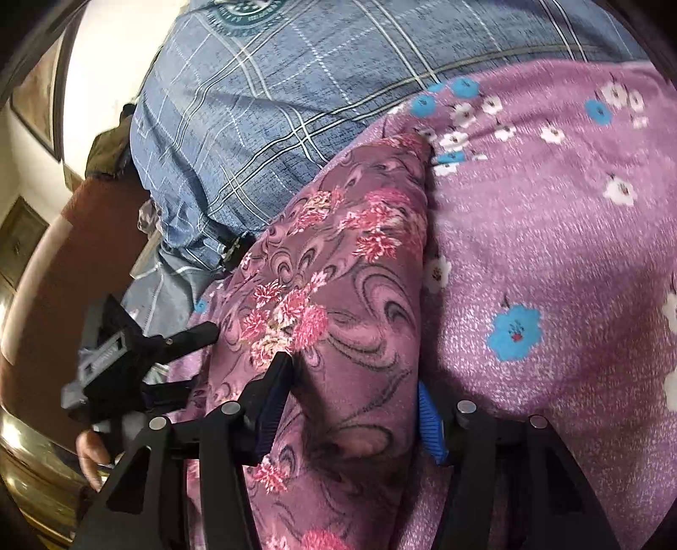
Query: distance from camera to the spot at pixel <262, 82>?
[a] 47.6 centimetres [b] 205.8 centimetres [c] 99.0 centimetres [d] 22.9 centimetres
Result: [d]
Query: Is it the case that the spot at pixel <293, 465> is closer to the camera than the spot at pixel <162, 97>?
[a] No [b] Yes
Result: [b]
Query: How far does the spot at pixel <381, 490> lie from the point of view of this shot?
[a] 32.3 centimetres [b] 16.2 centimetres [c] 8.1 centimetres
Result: [c]
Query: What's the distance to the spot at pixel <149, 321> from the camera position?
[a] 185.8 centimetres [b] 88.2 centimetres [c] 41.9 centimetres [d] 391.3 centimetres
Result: [c]
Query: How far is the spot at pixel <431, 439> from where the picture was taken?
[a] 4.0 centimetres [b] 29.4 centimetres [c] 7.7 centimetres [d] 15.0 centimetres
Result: [c]
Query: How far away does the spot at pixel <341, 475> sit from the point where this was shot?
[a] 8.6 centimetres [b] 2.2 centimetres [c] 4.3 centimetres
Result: [a]
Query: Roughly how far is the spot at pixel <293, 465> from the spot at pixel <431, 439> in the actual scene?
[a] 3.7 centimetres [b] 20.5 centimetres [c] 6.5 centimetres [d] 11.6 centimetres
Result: [c]
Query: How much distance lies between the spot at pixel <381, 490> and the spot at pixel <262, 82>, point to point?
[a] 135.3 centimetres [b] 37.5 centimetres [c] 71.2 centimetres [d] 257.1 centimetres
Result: [b]
